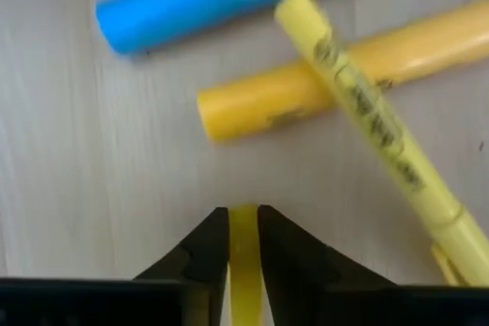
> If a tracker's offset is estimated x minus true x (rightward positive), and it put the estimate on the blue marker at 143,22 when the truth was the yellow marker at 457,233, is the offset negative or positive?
Negative
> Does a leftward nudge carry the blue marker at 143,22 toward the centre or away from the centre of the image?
Away from the centre
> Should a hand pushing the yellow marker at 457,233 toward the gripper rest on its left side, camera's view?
No
